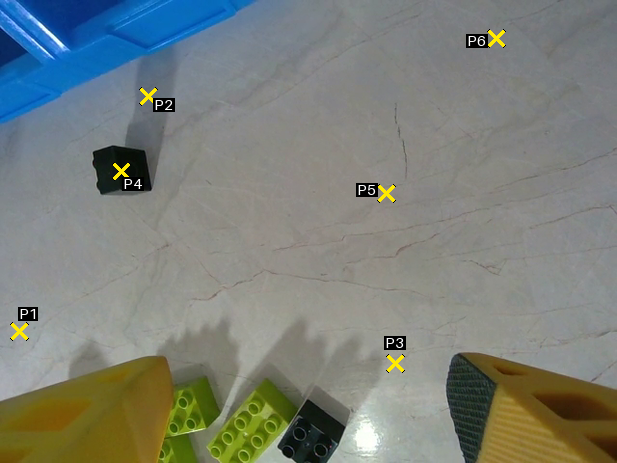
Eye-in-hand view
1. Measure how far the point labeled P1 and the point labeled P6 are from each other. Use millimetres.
~448 mm.
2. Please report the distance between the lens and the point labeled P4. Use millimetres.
~265 mm.
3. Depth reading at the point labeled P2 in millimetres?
~285 mm.
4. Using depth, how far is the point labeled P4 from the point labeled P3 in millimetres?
~226 mm.
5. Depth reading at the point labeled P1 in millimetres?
~353 mm.
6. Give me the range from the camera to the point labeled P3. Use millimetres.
~239 mm.
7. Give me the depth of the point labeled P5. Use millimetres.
~233 mm.
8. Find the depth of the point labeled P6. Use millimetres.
~207 mm.
